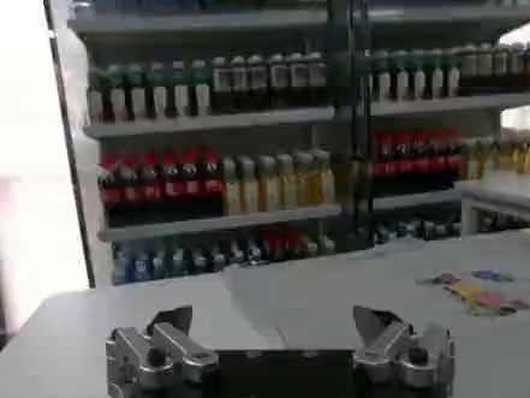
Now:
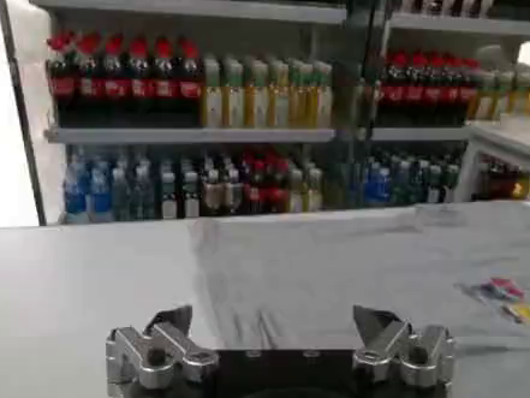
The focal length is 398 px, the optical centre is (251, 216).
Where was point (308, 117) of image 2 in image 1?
[315, 196]
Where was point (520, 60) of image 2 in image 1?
[503, 125]
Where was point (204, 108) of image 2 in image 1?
[226, 200]
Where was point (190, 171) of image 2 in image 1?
[218, 254]
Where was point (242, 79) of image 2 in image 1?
[254, 173]
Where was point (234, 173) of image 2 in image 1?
[257, 252]
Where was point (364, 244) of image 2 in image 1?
[345, 275]
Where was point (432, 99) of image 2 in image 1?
[422, 168]
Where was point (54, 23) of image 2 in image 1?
[104, 148]
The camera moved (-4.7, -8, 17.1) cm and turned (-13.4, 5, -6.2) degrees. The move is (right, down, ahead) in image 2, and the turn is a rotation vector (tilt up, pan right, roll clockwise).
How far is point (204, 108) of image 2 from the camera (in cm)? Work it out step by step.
Match in image 1: (226, 200)
Lens distortion: small
Without the rotation = (226, 200) rotated by (13.4, -5, 6.2) degrees = (196, 99)
Disparity in y = 99 - 108 = -9 px, too small to triangulate
Estimated depth ≈ 123.1 cm
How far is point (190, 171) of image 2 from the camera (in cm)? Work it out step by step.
Match in image 1: (218, 254)
Lens distortion: small
Without the rotation = (218, 254) rotated by (13.4, -5, 6.2) degrees = (183, 155)
Disparity in y = 155 - 171 = -16 px
Pixels from centre = 155 - 216 = -61 px
Depth = (focal length * move down - pixels from centre * move ahead) / disparity = (398 * (-8) - (-61) * 17.1) / (-16) = (-3184 - (-1043.1)) / (-16) = -2140.9 / (-16) = 133.8 cm
